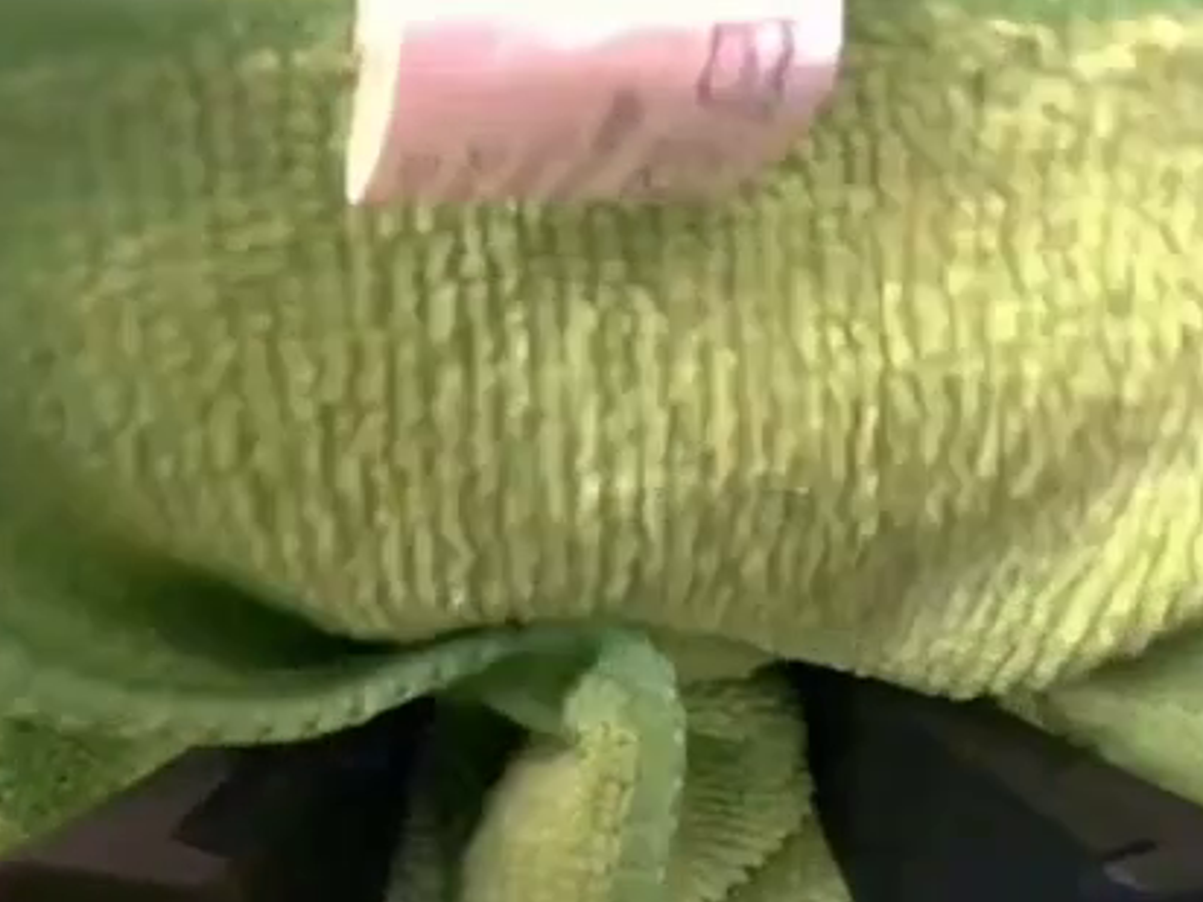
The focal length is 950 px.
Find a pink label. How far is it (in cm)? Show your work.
Position in the image: (588, 80)
Opposite edges: (357, 89), (830, 89)
Span in the image = 830 - 357 = 473 px
Physical span ≈ 3.0 cm
Depth = focal length × physical span / span in the image = 950 × 3.0 / 473 = 6.0 cm
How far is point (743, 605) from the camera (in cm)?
7.4
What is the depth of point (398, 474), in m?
0.07
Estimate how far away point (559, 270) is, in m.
0.07
